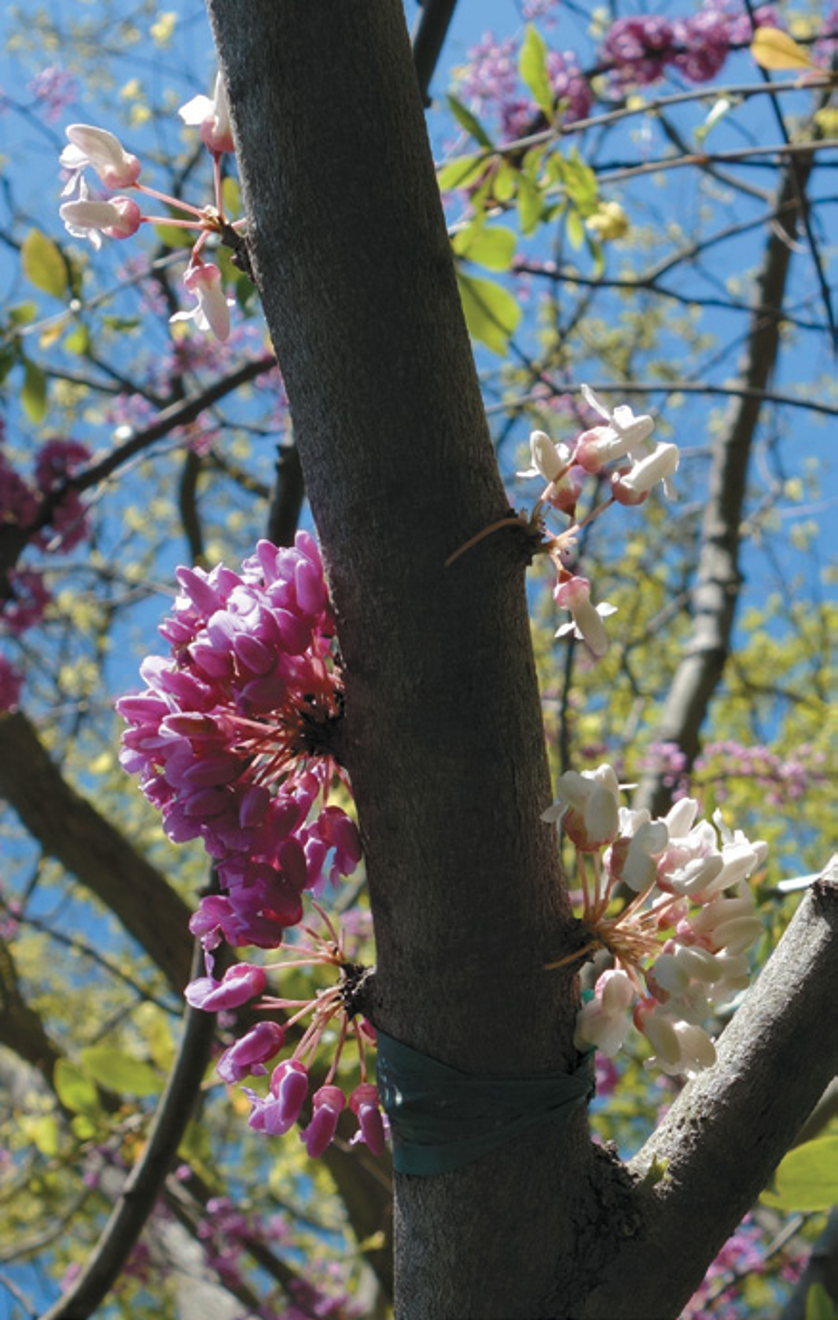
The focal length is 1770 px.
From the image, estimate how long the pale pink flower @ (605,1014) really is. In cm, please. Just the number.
1.2
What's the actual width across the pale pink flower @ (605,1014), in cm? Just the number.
0.8
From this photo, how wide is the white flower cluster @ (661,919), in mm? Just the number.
31
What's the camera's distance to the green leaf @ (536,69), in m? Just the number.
0.448
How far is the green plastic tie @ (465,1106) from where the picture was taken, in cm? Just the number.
25.7
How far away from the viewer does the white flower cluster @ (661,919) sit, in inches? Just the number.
10.6
